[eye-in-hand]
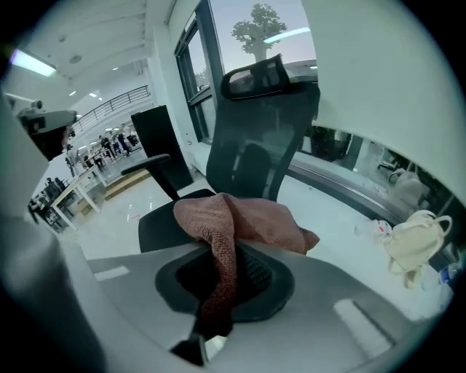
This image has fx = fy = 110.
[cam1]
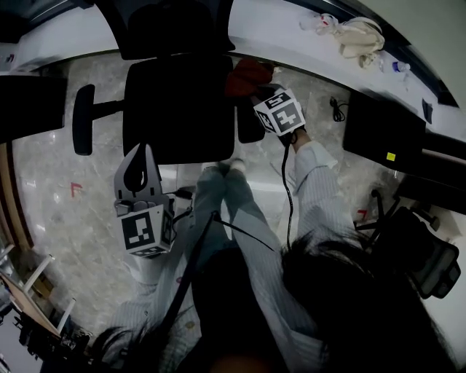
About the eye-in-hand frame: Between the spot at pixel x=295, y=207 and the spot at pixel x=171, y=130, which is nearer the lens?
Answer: It looks like the spot at pixel x=295, y=207 is nearer.
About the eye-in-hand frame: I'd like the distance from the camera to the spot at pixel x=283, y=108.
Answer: About 32.9 cm from the camera.
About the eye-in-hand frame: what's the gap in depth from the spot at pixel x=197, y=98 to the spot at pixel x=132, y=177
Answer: By about 79.4 cm.
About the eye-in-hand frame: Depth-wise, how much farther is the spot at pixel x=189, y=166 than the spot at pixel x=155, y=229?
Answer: 143.6 cm.
